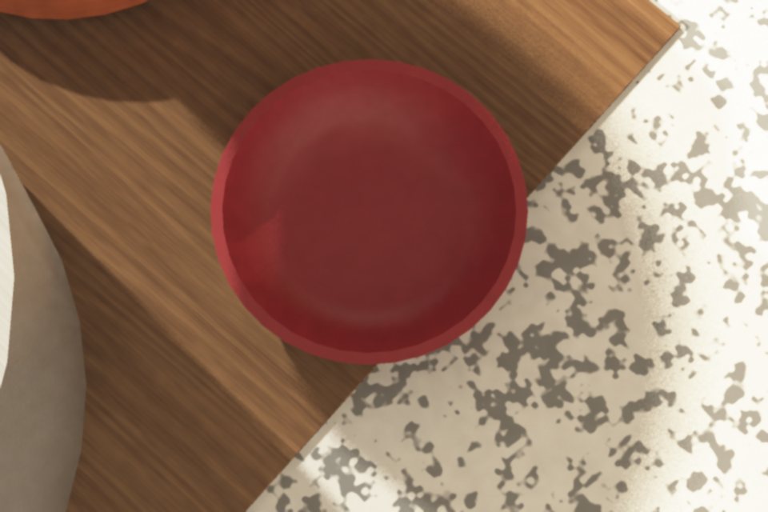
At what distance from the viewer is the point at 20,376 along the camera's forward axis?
1.320 ft

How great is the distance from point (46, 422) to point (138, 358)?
0.065 meters

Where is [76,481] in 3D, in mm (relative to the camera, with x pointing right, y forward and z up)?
(-78, 496, -57)

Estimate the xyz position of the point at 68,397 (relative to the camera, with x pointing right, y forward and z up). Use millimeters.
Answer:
(-76, 471, -34)

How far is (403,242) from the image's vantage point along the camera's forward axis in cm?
50.7

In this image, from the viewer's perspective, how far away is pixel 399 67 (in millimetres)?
503

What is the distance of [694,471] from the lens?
0.498m

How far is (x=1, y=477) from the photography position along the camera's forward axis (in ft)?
1.334

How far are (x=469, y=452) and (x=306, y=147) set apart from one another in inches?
3.56

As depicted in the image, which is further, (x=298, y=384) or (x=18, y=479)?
(x=298, y=384)

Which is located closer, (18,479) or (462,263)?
(18,479)

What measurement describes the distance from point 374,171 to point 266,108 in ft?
0.111

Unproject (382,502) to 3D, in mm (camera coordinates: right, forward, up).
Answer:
(0, 496, -63)

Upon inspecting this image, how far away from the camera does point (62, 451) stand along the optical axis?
47.0 centimetres

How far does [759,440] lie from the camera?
50.0cm

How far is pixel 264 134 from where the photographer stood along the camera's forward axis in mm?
504

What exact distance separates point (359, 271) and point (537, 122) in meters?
0.063

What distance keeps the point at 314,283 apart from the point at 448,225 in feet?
0.126

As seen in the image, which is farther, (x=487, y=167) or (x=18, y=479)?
(x=487, y=167)

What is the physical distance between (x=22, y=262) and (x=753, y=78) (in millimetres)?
217

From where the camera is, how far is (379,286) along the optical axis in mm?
504
